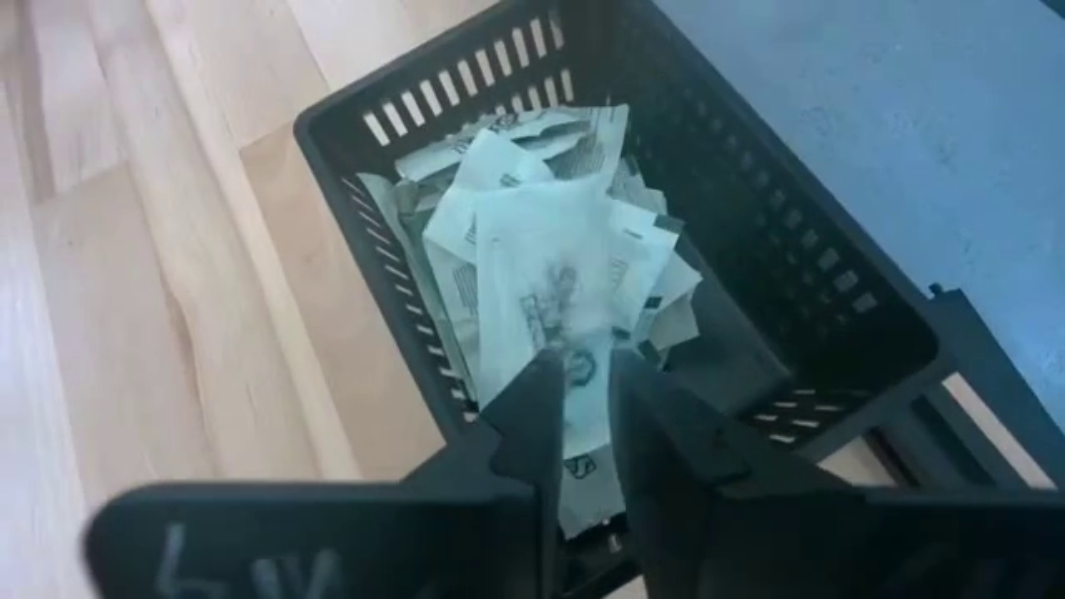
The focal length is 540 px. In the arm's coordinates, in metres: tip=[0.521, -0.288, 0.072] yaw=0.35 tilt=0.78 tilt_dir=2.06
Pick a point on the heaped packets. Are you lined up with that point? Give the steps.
Heaped packets: pixel (541, 275)
Going straight down, the gripper lands at: (585, 405)
Error right in the image ≈ -0.009 m
Error up in the image ≈ 0.031 m
Image right, in the arm's axes = (cos(yaw), sin(yaw)) = (cos(0.35), sin(0.35)) = (0.939, 0.343)
Image up, in the arm's axes = (-sin(yaw), cos(yaw)) = (-0.343, 0.939)
Move = error right × image right + error up × image up = -0.009 × (0.939, 0.343) + 0.031 × (-0.343, 0.939) = (-0.019, 0.026) m
New position = tip + move = (0.521, -0.288) + (-0.019, 0.026) = (0.502, -0.262) m
Length of the move = √((-0.019)² + 0.026²) = 0.032 m
Lined up (within 0.02 m)? 0.032 ≥ 0.02, so no
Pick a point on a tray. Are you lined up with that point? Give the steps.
Tray: pixel (801, 248)
Going straight down, the gripper lands at: (585, 405)
Error right in the image ≈ 0.059 m
Error up in the image ≈ 0.043 m
Image right, in the arm's axes = (cos(yaw), sin(yaw)) = (cos(0.35), sin(0.35)) = (0.939, 0.343)
Image up, in the arm's axes = (-sin(yaw), cos(yaw)) = (-0.343, 0.939)
Move = error right × image right + error up × image up = 0.059 × (0.939, 0.343) + 0.043 × (-0.343, 0.939) = (0.041, 0.061) m
New position = tip + move = (0.521, -0.288) + (0.041, 0.061) = (0.562, -0.227) m
Length of the move = √(0.041² + 0.061²) = 0.073 m
Lined up (within 0.02 m)? 0.073 ≥ 0.02, so no
